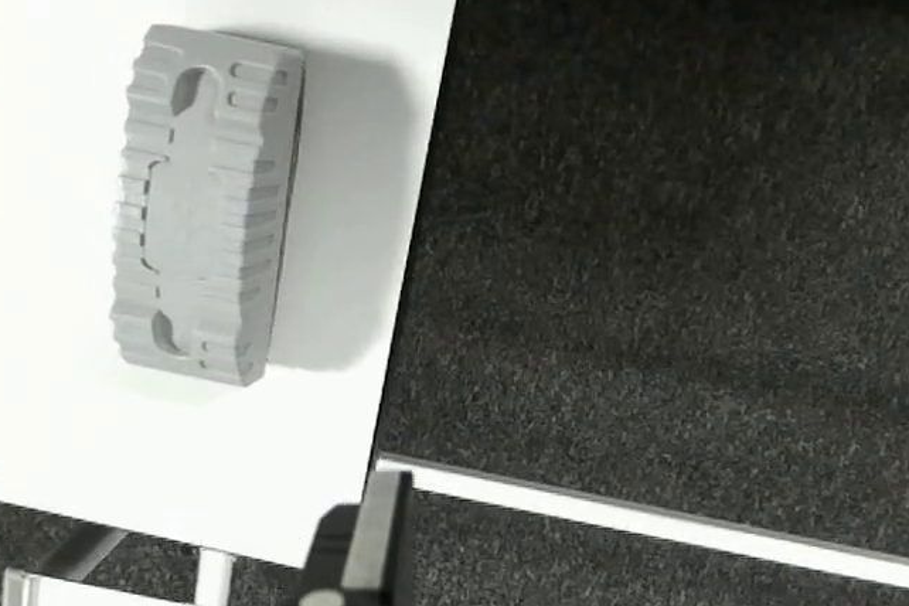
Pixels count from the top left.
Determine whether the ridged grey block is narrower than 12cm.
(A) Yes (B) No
(A) Yes

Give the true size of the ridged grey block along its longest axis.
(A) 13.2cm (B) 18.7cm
(A) 13.2cm

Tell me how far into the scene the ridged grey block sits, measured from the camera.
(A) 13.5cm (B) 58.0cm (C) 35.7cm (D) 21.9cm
(C) 35.7cm

